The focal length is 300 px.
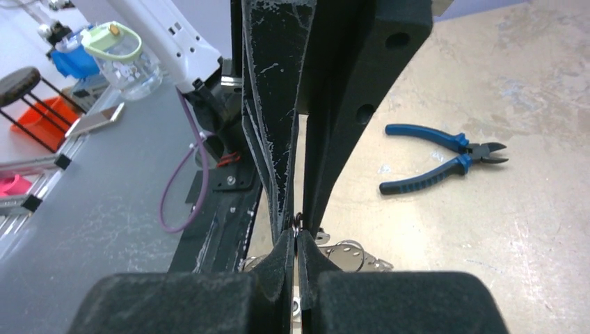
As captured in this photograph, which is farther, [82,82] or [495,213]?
[82,82]

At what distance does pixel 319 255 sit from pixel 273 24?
0.075 meters

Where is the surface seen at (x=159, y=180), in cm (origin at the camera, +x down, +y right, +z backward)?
(1.7, -25.2, -53.9)

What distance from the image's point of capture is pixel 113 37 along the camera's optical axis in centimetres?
66.2

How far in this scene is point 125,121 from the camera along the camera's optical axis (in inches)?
28.27

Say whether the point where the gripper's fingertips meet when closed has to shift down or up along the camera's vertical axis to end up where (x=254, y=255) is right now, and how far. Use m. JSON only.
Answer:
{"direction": "down", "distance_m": 0.084}

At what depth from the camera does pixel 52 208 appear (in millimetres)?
597

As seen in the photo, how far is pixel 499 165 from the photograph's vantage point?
35.7 centimetres

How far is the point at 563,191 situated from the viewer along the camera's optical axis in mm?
317

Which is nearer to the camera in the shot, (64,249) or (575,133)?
(575,133)

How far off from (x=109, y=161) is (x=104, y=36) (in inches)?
10.89

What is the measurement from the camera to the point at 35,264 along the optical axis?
1.678ft

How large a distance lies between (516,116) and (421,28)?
0.383 m

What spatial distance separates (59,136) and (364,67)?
8.825ft

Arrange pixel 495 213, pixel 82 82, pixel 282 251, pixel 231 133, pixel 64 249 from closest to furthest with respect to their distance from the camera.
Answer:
pixel 282 251 → pixel 495 213 → pixel 231 133 → pixel 64 249 → pixel 82 82

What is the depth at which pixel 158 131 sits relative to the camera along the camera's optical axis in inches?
25.30

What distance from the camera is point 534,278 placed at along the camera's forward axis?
0.279m

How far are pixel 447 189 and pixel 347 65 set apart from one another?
0.998 feet

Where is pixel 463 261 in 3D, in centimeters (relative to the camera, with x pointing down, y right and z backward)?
(9.3, 16.7, -30.9)

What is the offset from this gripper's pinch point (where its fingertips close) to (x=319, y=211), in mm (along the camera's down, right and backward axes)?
(-6, 11, 0)

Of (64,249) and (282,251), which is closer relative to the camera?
(282,251)

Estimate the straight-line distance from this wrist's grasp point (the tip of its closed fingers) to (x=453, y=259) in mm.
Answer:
240

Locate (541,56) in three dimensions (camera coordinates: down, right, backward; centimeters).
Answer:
(-16.9, 35.3, -43.7)

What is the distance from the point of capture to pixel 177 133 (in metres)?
0.611

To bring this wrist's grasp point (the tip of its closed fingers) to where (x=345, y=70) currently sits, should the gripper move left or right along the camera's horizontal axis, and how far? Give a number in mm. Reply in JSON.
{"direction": "right", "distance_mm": 18}

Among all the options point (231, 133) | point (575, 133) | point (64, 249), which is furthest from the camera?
point (64, 249)

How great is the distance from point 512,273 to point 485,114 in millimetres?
217
